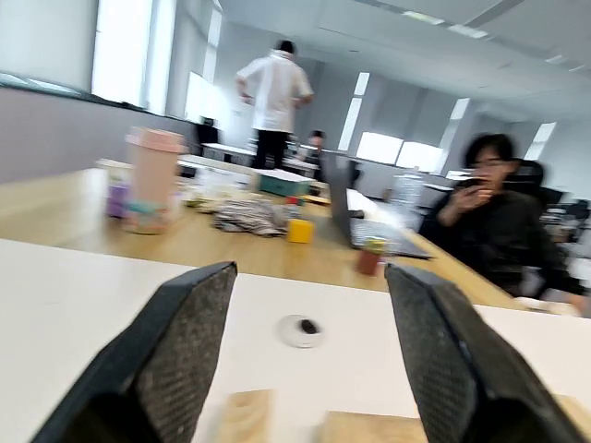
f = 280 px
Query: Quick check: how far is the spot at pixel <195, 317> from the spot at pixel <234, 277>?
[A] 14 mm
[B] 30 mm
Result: [B]
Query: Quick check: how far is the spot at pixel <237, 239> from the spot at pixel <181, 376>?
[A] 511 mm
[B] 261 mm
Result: [A]
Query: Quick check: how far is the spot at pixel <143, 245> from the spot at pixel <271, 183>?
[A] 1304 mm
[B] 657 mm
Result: [B]
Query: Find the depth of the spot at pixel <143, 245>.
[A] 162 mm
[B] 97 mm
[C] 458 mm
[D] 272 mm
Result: [C]
